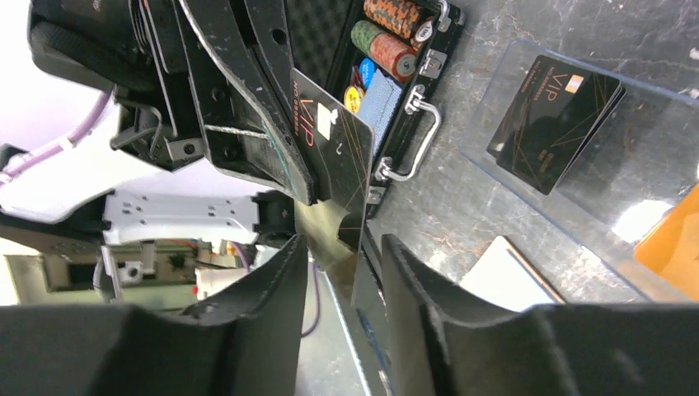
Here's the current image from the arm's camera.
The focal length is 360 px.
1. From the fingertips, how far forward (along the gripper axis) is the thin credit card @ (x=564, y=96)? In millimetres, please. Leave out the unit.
131
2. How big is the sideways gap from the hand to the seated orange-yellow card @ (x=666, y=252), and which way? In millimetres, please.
right by 182
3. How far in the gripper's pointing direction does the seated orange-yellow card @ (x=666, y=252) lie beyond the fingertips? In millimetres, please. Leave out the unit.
22
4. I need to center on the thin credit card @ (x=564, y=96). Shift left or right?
right
